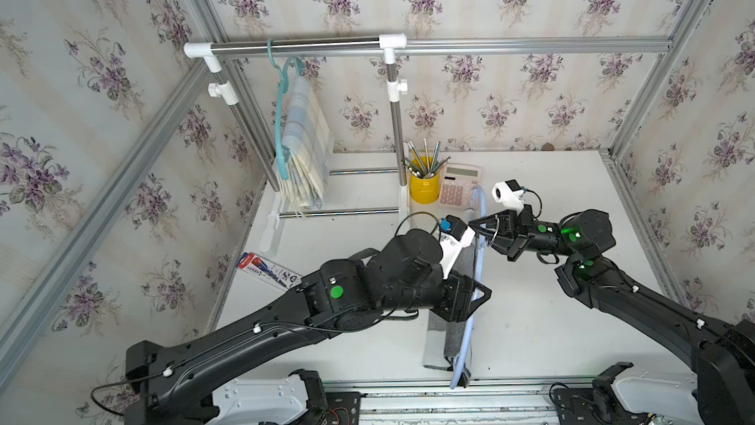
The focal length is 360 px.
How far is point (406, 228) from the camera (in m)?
0.987
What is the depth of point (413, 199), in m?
1.095
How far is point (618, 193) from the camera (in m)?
1.141
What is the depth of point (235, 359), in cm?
40.1
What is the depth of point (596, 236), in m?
0.565
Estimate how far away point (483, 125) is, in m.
1.205
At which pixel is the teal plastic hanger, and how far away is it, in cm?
(284, 152), 77.5 cm
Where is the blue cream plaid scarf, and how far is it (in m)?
(308, 147), 0.849 m
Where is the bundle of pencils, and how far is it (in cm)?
(425, 164), 107.0 cm
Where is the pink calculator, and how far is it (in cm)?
(457, 181), 112.5 cm
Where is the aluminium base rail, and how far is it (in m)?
(458, 421), 0.736 m
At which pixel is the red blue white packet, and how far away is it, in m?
(255, 265), 0.947 m
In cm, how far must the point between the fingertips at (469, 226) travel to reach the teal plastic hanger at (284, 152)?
42.8
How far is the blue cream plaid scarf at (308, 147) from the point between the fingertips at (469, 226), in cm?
44.3
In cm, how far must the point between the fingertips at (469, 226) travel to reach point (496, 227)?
6.3
